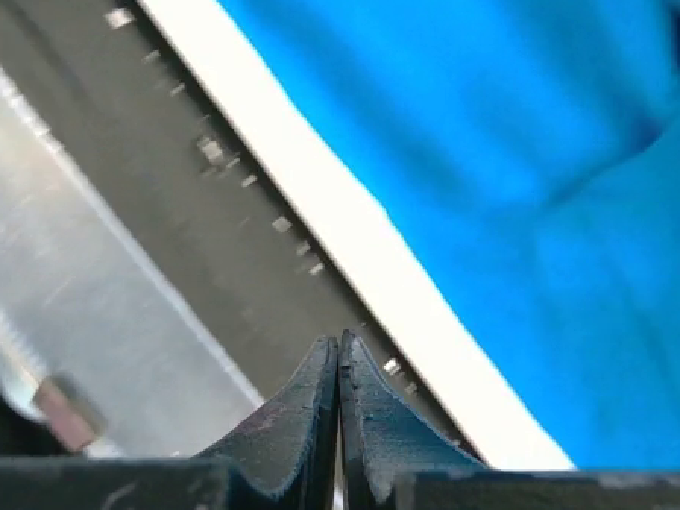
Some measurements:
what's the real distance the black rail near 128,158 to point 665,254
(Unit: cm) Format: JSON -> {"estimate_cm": 24.1}
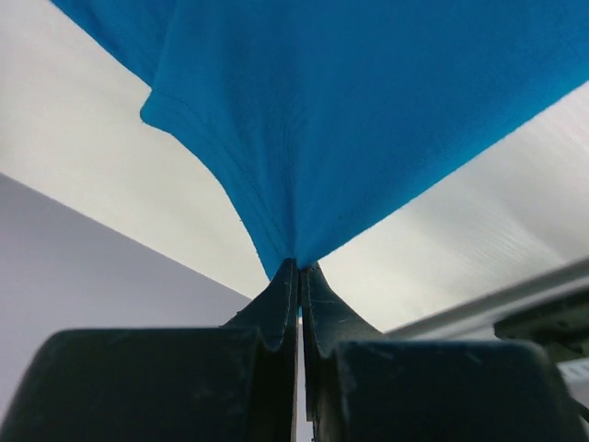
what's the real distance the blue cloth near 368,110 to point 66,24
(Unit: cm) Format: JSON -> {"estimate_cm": 17.1}
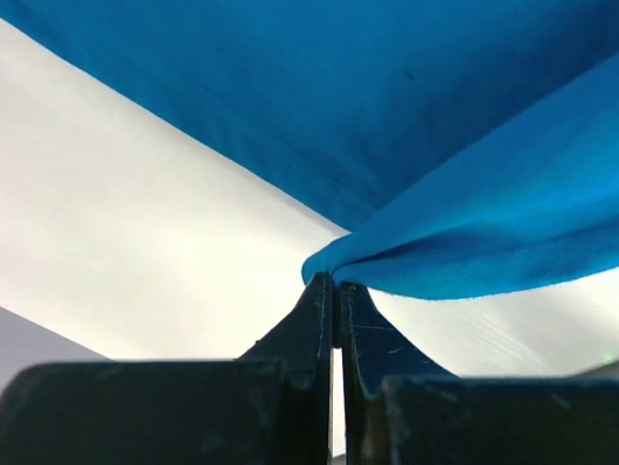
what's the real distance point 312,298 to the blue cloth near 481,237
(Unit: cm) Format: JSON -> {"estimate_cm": 7.8}
